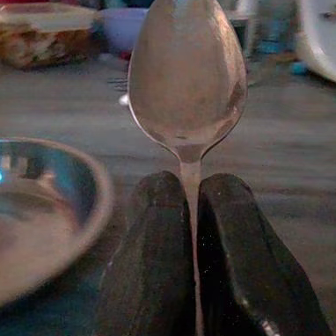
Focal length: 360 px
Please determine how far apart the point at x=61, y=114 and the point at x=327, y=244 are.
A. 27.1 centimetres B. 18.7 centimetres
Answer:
A. 27.1 centimetres
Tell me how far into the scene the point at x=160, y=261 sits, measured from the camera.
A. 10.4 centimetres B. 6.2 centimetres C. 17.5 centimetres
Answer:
B. 6.2 centimetres
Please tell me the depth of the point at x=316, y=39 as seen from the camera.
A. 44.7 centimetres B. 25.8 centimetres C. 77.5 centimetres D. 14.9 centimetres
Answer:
A. 44.7 centimetres
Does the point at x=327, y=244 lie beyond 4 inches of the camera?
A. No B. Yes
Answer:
B. Yes
